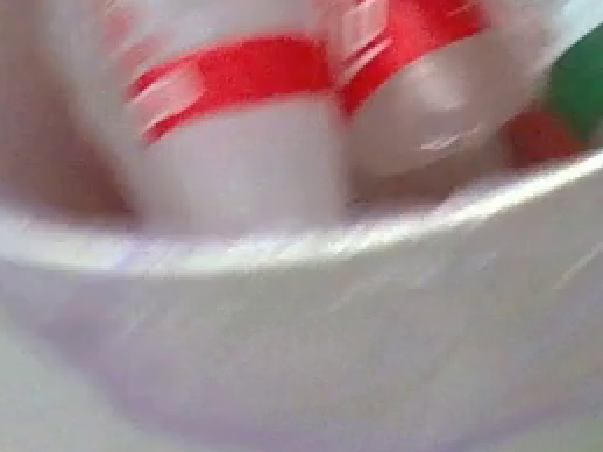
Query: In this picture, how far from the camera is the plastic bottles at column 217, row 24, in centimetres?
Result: 20.0 centimetres
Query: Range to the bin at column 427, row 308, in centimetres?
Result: 14.8 centimetres
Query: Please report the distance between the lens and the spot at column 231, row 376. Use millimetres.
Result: 167 millimetres
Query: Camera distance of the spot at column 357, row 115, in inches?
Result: 8.5 inches
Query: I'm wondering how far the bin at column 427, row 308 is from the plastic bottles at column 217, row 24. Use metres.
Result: 0.086 metres
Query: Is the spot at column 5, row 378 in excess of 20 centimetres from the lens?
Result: Yes
